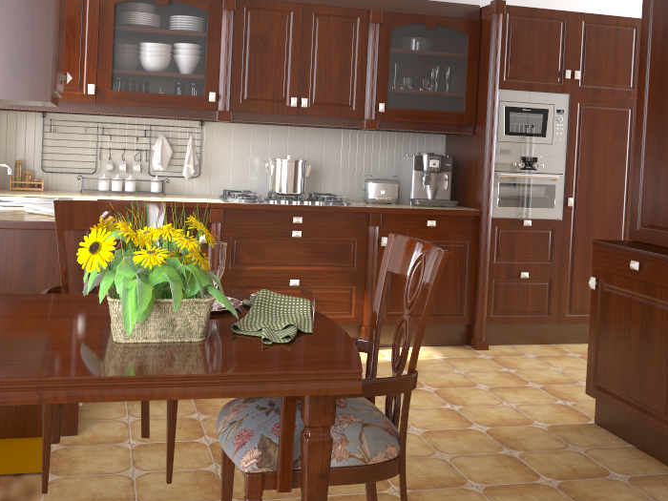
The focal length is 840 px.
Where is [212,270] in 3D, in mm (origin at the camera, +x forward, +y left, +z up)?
(1969, 282, -45)

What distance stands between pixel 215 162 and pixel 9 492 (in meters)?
2.68

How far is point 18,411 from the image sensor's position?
3.21m

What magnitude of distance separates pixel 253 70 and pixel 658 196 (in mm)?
2268

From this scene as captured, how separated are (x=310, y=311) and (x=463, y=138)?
350cm

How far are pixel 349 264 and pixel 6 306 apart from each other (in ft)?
9.99

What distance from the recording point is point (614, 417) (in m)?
3.60

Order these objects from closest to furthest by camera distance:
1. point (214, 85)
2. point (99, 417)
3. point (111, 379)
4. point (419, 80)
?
point (111, 379), point (99, 417), point (214, 85), point (419, 80)

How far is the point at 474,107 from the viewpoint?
5.00m

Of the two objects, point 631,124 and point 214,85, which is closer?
point 214,85

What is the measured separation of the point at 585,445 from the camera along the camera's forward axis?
346cm

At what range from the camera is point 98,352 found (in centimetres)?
152

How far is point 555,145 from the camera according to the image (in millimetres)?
5057

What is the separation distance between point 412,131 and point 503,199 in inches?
26.7

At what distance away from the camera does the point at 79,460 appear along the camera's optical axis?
3.04 m

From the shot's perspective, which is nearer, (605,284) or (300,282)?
(605,284)

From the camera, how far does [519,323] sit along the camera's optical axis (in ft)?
16.8

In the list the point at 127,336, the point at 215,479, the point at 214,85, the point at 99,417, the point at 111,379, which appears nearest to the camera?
the point at 111,379

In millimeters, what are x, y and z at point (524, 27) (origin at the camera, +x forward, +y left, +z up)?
(4896, -1129, 1320)

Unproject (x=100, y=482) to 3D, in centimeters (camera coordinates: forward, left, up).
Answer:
(286, 77, -76)

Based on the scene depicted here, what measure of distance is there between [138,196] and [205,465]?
207 centimetres

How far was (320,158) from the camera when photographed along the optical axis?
5.27m

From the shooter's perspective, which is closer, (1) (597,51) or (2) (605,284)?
(2) (605,284)
